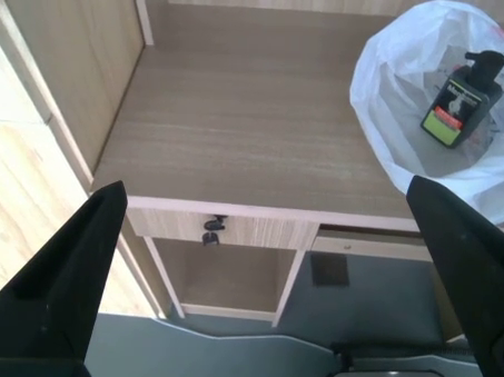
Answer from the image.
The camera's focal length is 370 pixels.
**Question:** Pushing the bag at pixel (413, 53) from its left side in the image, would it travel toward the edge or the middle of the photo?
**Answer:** The edge

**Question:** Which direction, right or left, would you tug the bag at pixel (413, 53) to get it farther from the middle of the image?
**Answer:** Right

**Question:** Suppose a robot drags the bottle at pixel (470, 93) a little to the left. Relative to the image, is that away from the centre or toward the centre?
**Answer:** Toward the centre

